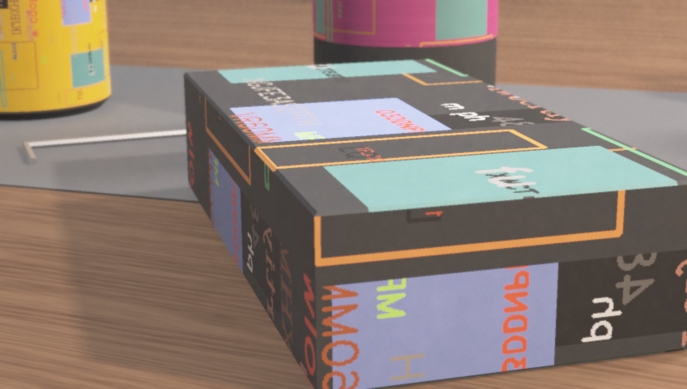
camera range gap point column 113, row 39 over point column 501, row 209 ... 53.1 cm.
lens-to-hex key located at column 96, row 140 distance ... 48.0 cm.
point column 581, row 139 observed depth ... 29.9 cm.
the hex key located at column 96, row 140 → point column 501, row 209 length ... 26.7 cm.
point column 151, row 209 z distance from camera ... 39.0 cm.
